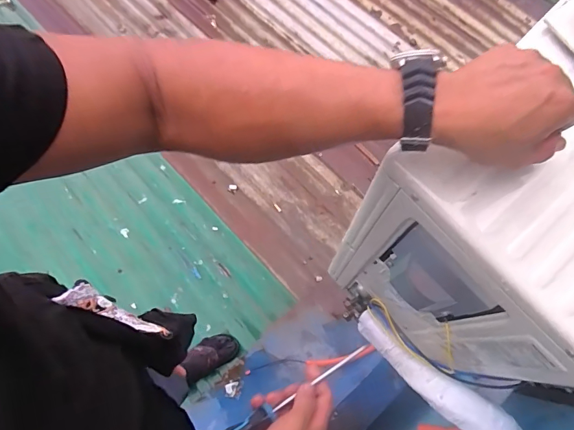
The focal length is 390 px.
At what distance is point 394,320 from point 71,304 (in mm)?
506

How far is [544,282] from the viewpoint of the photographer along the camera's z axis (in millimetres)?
323

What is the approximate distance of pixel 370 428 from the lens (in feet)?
3.658

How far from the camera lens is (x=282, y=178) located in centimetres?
164.6

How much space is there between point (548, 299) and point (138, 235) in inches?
60.13

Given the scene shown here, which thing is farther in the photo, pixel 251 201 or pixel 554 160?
pixel 251 201

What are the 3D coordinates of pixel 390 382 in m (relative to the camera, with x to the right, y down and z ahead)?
(0.324, 0.521, 1.168)

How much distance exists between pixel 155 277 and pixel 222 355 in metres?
0.412

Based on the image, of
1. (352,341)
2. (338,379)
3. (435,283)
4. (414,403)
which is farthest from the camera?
(352,341)

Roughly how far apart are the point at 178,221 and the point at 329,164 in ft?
2.252

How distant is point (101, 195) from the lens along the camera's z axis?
165.4 cm

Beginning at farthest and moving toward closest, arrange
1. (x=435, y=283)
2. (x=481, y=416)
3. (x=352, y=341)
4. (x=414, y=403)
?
(x=352, y=341) > (x=414, y=403) > (x=481, y=416) > (x=435, y=283)

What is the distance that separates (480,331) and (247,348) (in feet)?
3.603

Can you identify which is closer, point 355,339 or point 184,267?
point 355,339

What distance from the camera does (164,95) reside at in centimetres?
29.8

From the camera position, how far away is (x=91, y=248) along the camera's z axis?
1601mm

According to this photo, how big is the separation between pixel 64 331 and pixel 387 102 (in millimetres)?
383

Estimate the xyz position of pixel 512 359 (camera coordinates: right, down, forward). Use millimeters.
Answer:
(254, 163, 411)

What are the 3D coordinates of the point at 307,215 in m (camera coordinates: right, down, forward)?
(0.087, 0.006, 1.587)

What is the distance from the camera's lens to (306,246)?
1.547m

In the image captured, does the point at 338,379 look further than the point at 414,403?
Yes

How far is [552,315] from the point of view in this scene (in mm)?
313

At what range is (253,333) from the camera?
1.441 meters
